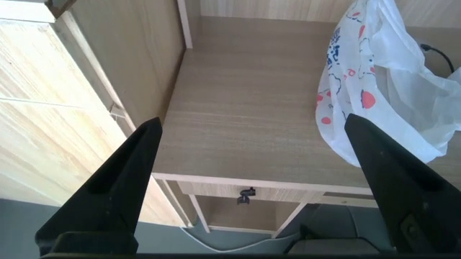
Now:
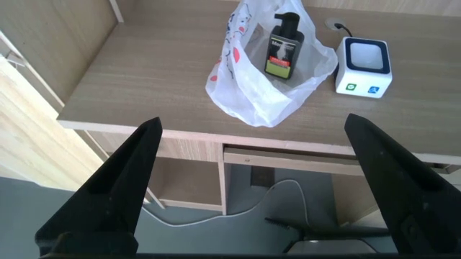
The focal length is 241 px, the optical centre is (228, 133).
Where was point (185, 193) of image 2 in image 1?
[235, 219]
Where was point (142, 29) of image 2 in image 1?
[215, 56]
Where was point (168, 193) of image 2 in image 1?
[216, 219]
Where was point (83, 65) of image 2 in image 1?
[161, 102]
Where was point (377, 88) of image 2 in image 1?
out of view
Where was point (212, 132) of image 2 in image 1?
[332, 183]
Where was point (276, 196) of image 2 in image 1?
[325, 216]
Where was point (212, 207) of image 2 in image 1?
[263, 232]
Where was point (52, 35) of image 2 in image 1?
[142, 75]
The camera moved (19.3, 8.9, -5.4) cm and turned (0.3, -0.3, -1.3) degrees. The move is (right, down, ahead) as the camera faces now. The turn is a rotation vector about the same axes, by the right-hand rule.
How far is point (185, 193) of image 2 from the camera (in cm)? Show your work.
Same point in image 1: (235, 219)
Lens distortion: small
Corrected for the turn = (235, 219) rotated by (-0.3, 0.3, 1.3) degrees = (234, 221)
Parallax in x = 234 - 185 = 49 px
Pixels from centre = 234 - 228 = 6 px
Depth = (focal length * move right - pixels from centre * move ahead) / parallax = (241 * 19.3 - 6 * (-5.4)) / 49 = (4651.3 - (-32.4)) / 49 = 4683.7 / 49 = 95.6 cm
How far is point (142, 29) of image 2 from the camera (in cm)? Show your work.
Same point in image 1: (215, 56)
Lens distortion: small
Corrected for the turn = (215, 56) rotated by (-0.3, 0.3, 1.3) degrees = (218, 57)
Parallax in x = 218 - 142 = 76 px
Pixels from centre = 218 - 228 = -10 px
Depth = (focal length * move right - pixels from centre * move ahead) / parallax = (241 * 19.3 - (-10) * (-5.4)) / 76 = (4651.3 - 54) / 76 = 4597.3 / 76 = 60.5 cm
